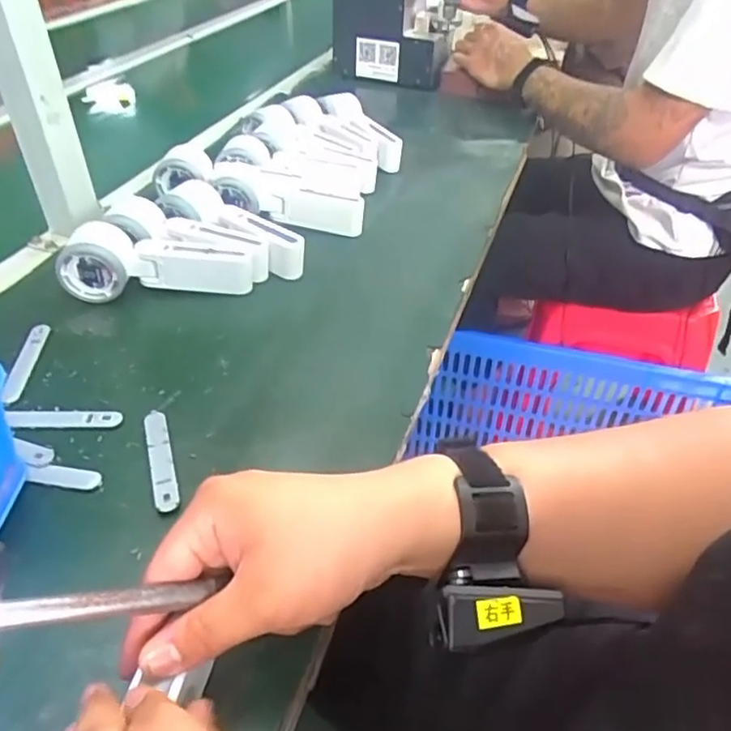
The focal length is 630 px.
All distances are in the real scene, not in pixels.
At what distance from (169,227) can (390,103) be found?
2.036 ft

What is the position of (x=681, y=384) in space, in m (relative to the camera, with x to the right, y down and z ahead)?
(0.516, 0.031, 1.032)

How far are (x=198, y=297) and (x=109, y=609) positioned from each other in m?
0.354

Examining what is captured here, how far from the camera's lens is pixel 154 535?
392 millimetres

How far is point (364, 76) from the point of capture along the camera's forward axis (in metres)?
1.090

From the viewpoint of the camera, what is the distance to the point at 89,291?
0.566 m

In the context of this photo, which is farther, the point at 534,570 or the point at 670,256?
the point at 670,256

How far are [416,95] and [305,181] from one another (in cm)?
44.2

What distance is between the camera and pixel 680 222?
3.143 feet

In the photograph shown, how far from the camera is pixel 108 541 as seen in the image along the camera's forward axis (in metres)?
0.393

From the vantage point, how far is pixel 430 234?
2.366 feet

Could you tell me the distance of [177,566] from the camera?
0.971 feet

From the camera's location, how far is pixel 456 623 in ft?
0.950

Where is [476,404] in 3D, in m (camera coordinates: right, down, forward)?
(0.208, 0.074, 1.185)

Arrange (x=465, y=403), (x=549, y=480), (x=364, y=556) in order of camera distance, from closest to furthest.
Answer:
(x=364, y=556) → (x=549, y=480) → (x=465, y=403)

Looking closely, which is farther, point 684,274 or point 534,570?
point 684,274

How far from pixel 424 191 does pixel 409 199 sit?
25mm

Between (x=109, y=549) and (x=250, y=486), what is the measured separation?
13.9cm

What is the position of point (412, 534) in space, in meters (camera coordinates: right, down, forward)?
(0.022, 0.079, 0.296)

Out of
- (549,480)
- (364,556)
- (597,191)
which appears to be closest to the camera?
(364,556)

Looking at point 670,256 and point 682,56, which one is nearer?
point 682,56

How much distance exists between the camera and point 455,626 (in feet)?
0.948

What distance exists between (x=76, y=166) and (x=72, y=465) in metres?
0.346
